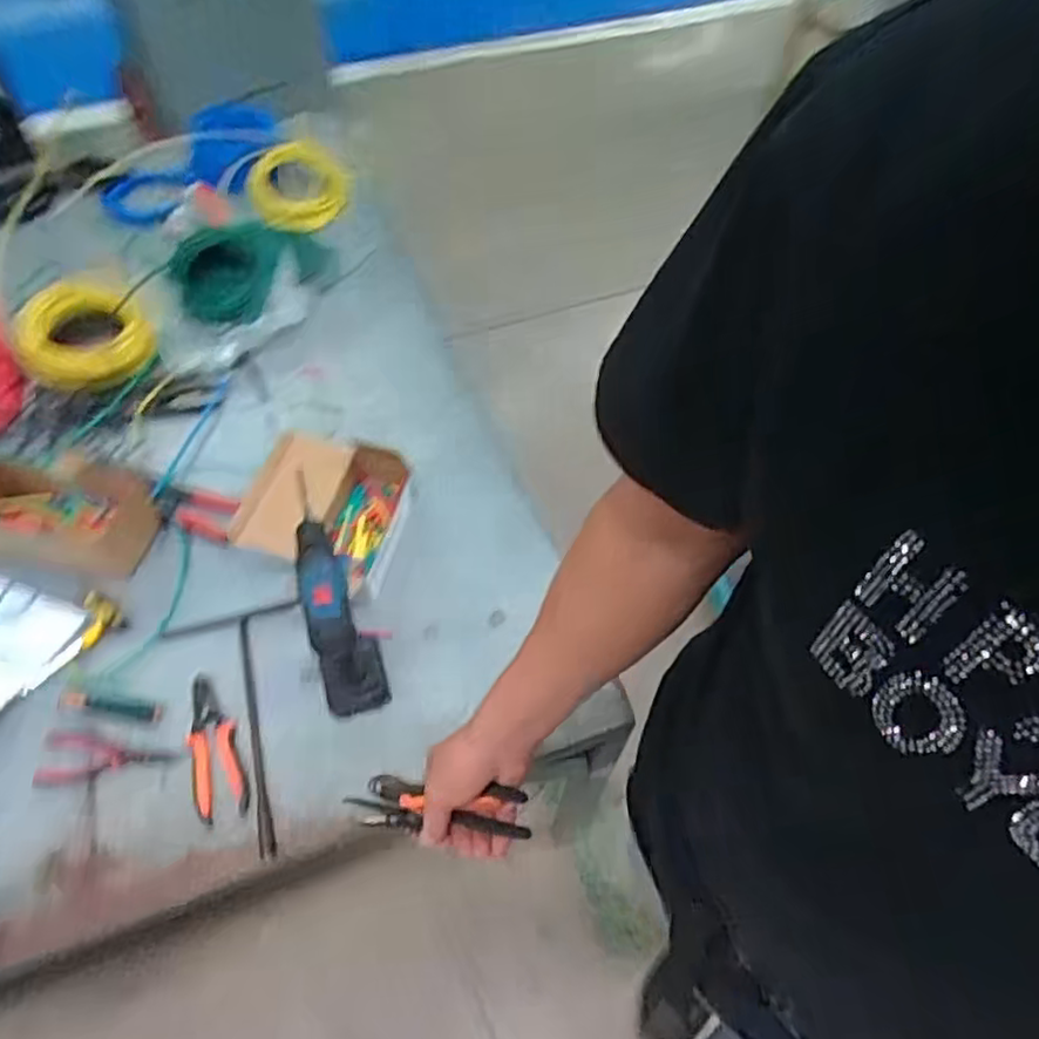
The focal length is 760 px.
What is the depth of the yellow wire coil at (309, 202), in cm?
154.8
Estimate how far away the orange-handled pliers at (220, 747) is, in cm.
86.9
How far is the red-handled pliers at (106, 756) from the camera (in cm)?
85.5
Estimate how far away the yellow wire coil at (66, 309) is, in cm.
118.5
